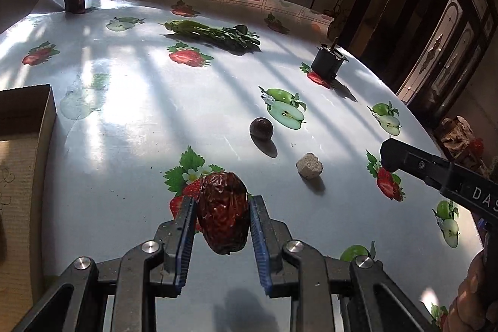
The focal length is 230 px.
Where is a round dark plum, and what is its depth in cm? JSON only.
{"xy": [260, 128], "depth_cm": 25.1}
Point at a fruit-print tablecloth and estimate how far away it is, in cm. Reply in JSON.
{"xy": [133, 114], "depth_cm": 24.2}
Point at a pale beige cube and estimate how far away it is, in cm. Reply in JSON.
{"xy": [309, 166], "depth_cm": 23.2}
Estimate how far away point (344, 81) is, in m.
0.474
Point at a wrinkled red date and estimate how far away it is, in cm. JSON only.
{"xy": [223, 216], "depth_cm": 10.9}
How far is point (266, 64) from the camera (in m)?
0.413
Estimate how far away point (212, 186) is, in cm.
11.9
